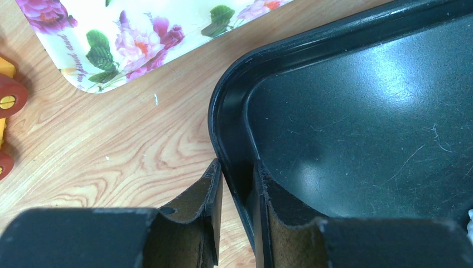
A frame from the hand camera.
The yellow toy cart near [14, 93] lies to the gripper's left.
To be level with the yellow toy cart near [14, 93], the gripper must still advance 4 centimeters.
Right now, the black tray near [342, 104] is 7 centimeters from the gripper tips.
